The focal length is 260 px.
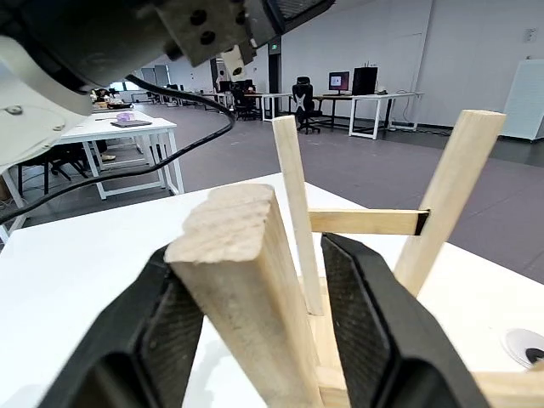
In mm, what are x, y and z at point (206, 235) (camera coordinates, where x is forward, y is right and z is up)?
(71, -18, -4)

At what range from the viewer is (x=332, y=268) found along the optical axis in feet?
0.278

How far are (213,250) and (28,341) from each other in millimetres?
378

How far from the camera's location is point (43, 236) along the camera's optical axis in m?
0.517

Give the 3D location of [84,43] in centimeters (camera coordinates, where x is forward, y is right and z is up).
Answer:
(10.6, -7.7, 7.3)

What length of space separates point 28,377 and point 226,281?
13.19 inches

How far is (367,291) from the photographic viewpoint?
2.44 inches

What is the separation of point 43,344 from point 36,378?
0.046m

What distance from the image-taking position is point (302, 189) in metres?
0.189

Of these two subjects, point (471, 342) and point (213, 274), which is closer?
point (213, 274)

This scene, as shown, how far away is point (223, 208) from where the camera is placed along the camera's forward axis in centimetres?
8.3

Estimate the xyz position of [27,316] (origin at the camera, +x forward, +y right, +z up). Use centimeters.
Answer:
(33.1, -31.5, -12.5)

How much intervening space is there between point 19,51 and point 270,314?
13.8cm

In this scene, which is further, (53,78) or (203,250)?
(53,78)

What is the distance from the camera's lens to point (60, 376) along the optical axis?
4.7 cm

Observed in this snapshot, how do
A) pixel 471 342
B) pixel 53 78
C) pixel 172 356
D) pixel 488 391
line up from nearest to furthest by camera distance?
pixel 172 356
pixel 53 78
pixel 488 391
pixel 471 342

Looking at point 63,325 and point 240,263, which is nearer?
point 240,263

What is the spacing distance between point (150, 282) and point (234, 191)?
1.69 inches

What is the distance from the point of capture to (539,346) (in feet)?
0.876

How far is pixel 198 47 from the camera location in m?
0.118

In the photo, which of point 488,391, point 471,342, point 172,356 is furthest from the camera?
point 471,342

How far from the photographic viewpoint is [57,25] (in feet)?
0.319

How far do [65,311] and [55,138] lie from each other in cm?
30.3
